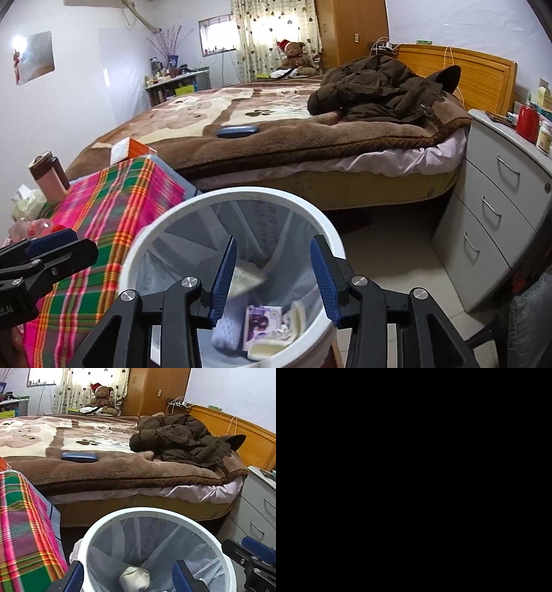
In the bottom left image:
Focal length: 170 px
Prompt: Of pixel column 236, row 429 and the crumpled wad at pixel column 134, row 577, which lies nearer to the camera?
Response: Closer: the crumpled wad at pixel column 134, row 577

Prompt: Say which is nearer to the lens: pixel column 181, row 545 or pixel column 261, row 526.
Response: Pixel column 181, row 545.

Prompt: Pixel column 224, row 401 from the crumpled wad at pixel column 134, row 577, distance?
Response: Approximately 1.67 m.

Prompt: Say the depth of pixel column 224, row 401.
Response: It's 1.39 m away.

Prompt: Which sits further from the lens, pixel column 229, row 433 or pixel column 214, row 392?
Response: pixel column 214, row 392

Prompt: Using depth, how far is pixel column 181, row 545 from pixel column 229, row 433?
Response: They're about 1.27 m apart.

Prompt: please estimate depth for pixel column 214, row 428
Response: Around 1.43 m.

